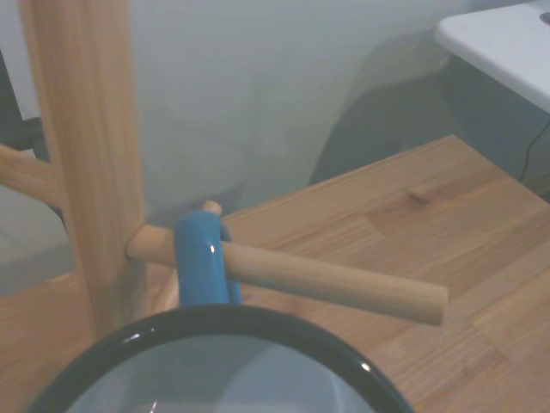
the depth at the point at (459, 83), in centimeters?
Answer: Approximately 105.3 centimeters.
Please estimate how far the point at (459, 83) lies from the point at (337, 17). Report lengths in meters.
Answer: The distance is about 0.385 meters.
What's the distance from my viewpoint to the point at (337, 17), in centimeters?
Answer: The point at (337, 17) sits about 78.3 centimeters away.
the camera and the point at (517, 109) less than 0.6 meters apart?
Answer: Nope.
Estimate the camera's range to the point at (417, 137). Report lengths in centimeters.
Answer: 109.7 centimeters from the camera.
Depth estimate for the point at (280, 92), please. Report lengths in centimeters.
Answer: Its depth is about 81.8 centimeters.
